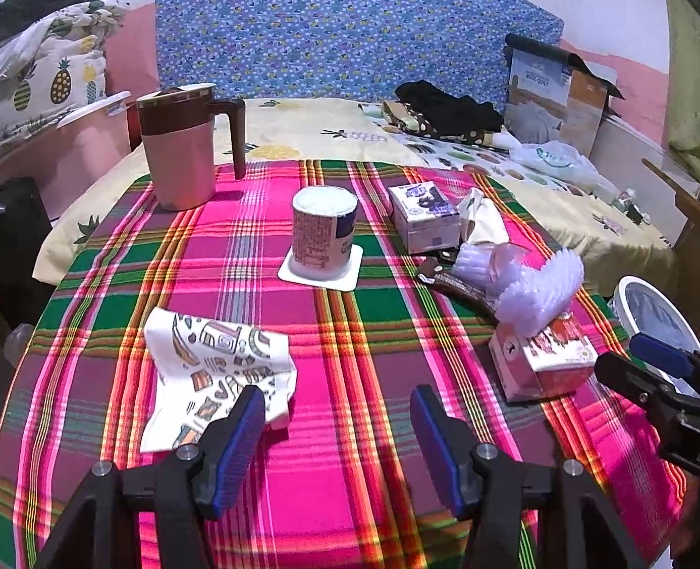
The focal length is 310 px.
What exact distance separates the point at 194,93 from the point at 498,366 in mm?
357

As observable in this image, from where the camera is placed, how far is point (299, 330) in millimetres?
202

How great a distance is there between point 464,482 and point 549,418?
155 mm

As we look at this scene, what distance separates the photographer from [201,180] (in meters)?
0.298

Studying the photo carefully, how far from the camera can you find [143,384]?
0.500 feet

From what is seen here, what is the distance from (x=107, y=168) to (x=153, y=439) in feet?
3.143

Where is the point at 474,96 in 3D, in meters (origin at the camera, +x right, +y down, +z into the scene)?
(0.613, -0.936, 1.236)

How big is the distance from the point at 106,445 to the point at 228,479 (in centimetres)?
12.2

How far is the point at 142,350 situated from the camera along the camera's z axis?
16.9cm

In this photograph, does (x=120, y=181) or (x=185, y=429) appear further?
(x=120, y=181)

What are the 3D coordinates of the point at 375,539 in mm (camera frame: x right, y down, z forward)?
(13, 119, 109)

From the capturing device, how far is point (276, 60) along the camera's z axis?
1034mm

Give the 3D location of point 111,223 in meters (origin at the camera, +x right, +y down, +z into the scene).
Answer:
(-0.276, -0.078, 0.279)

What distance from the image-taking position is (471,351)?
0.204 meters

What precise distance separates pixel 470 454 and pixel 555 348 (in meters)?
0.140

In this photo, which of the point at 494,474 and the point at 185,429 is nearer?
the point at 494,474

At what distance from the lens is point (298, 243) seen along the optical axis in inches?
8.86

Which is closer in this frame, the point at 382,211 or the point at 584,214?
the point at 382,211

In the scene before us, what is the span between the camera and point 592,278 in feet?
2.203

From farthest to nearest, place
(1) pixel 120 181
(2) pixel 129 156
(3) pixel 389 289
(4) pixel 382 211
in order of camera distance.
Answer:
(2) pixel 129 156 > (1) pixel 120 181 > (4) pixel 382 211 > (3) pixel 389 289

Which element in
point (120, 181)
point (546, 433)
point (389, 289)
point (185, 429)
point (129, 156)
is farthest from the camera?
point (129, 156)

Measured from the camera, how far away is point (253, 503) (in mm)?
116

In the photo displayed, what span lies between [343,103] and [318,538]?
138.0cm
